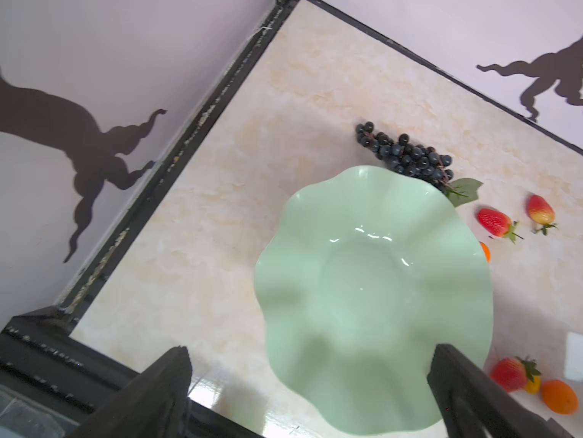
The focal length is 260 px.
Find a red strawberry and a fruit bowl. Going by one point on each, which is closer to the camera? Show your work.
Red strawberry: pixel (512, 372), depth ≈ 38.7 cm
Fruit bowl: pixel (372, 279), depth ≈ 31.2 cm
Depths: 31.2 < 38.7
Closer to the camera: fruit bowl
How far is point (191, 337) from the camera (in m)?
0.355
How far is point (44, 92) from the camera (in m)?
0.256
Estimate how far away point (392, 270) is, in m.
0.310
